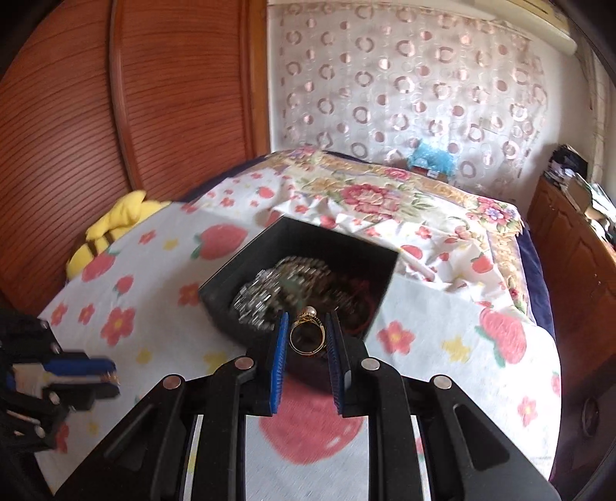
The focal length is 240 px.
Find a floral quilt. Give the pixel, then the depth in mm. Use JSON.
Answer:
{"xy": [385, 193], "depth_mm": 1025}

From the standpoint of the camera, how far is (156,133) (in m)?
0.690

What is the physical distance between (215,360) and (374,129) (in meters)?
1.991

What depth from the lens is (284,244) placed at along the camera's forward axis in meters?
0.258

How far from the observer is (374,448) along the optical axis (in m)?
0.045

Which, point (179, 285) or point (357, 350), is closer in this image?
point (357, 350)

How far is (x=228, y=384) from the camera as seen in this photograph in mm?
66

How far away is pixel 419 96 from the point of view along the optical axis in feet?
4.381

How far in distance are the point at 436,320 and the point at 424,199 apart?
3.106 ft

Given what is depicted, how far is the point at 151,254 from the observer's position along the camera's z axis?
0.962 feet

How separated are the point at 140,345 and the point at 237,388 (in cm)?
20.0

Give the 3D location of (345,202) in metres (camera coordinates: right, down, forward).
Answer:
(0.155, -0.231, 0.938)

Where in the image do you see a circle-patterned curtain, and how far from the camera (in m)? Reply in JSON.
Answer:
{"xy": [404, 89], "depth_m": 1.351}

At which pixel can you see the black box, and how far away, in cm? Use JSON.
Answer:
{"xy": [227, 285], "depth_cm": 20.1}

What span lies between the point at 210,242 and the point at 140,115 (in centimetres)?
74.9

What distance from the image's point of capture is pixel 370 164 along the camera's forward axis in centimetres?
124.0

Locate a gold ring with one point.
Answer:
[307,337]

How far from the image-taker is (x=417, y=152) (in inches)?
63.89

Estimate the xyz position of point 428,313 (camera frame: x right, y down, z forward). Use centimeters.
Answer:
(12.6, 5.5, 21.9)

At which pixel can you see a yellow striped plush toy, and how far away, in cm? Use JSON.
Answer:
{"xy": [112, 224], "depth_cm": 47.4}

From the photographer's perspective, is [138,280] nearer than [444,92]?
Yes
